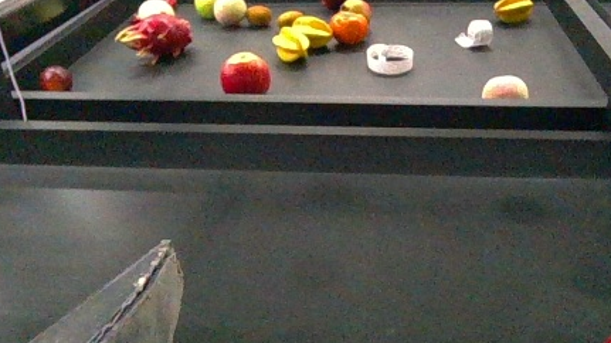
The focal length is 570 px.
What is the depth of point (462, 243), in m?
0.72
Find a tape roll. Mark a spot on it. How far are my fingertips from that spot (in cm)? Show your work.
Where the fingertips would meet: at (398, 255), depth ≈ 10.0 cm
Tape roll: at (389, 58), depth ≈ 115.4 cm
Ahead = object depth - fingertip depth = 115.4 - 10.0 = 105.4 cm
Right of the fingertips ≈ 6.4 cm
Down from the fingertips ≈ -16.5 cm
Total distance = √(ahead² + right² + down²) = √(105.4² + 6.4² + (-16.5)²) = 106.9 cm
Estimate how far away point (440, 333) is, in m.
0.60
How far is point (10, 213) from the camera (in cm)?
78.6
